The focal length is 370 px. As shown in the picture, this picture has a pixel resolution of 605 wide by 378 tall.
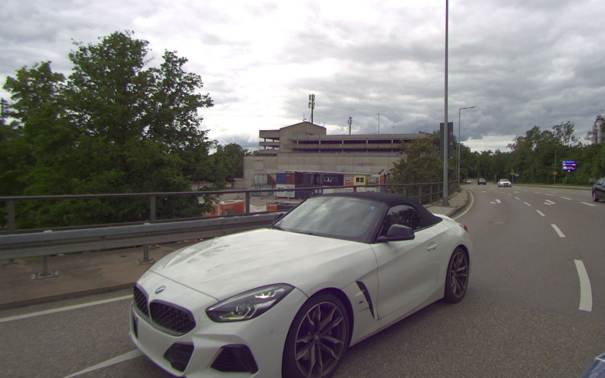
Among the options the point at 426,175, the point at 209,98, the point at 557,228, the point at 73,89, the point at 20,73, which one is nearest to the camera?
the point at 557,228

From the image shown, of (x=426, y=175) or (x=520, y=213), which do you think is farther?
(x=426, y=175)

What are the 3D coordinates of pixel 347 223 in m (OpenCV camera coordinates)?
(0.63, 0.45, 5.13)

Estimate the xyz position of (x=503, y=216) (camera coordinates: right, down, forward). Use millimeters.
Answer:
(7517, 984, 13667)

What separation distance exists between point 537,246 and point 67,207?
14.8 metres

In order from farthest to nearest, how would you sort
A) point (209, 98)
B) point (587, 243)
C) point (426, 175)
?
point (426, 175)
point (209, 98)
point (587, 243)

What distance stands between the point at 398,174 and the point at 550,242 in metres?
28.5

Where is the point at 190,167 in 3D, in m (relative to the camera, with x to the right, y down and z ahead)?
(-5.36, -1.01, 17.87)

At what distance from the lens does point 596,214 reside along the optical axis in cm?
1414

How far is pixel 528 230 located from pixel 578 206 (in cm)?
1053

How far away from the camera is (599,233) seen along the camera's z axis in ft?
30.6

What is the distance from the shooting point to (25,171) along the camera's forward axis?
1968 centimetres

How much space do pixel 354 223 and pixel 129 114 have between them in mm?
16129

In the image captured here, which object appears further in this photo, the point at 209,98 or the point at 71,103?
the point at 209,98

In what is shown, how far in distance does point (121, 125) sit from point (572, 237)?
17.4 meters

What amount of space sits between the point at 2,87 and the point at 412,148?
104 ft

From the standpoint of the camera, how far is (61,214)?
1487 centimetres

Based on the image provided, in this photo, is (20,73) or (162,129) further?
(20,73)

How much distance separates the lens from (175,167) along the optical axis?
17817 mm

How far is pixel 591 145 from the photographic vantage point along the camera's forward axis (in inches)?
2932

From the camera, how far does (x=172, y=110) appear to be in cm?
1848

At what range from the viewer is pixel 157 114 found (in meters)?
17.4

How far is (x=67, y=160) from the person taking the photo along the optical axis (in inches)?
682
